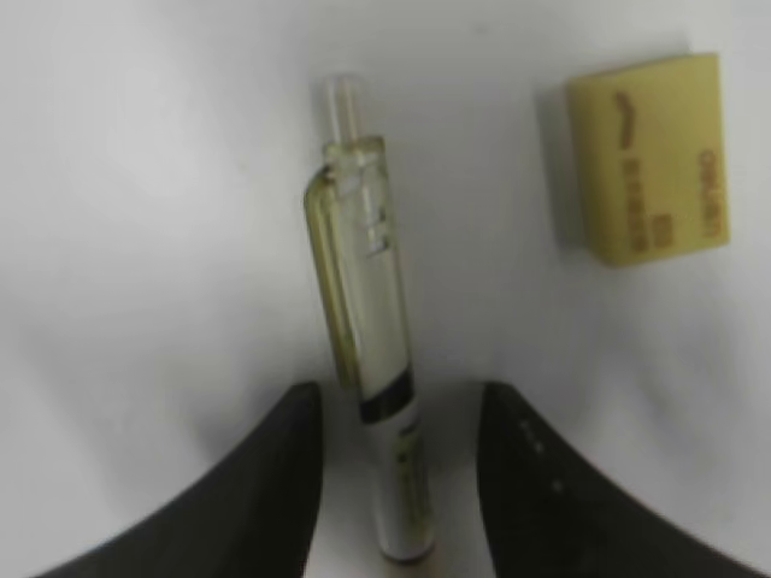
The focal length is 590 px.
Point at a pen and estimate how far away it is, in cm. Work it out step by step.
Position in the image: (368, 361)
Edges: (326, 324), (406, 313)
Size in the image = √((406 - 326)² + (324 - 313)²) = 81 px
Real size ≈ 1.5 cm
Depth = focal length · real size / size in the image = 590 · 1.5 / 81 = 10.9 cm
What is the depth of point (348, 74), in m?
0.103
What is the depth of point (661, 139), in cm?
9.7
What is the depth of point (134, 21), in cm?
9.9
